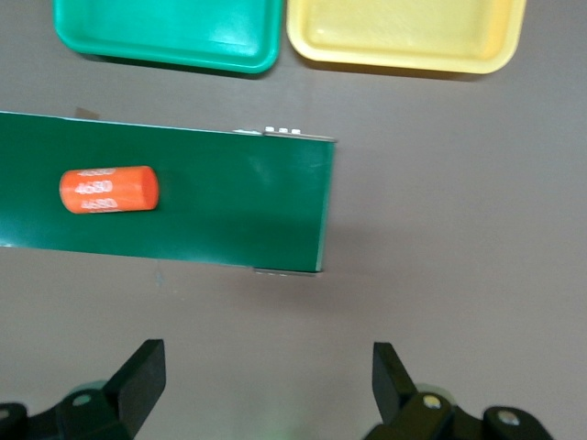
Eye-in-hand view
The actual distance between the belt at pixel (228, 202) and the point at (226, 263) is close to 7 centimetres.
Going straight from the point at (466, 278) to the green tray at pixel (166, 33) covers 50 centimetres.
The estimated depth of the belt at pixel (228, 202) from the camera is 40 centimetres.
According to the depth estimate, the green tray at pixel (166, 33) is 42 centimetres from the camera.
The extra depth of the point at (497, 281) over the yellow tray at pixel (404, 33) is 7 centimetres.
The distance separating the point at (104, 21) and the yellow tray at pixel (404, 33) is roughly 36 centimetres.
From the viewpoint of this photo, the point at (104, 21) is 41 centimetres away.
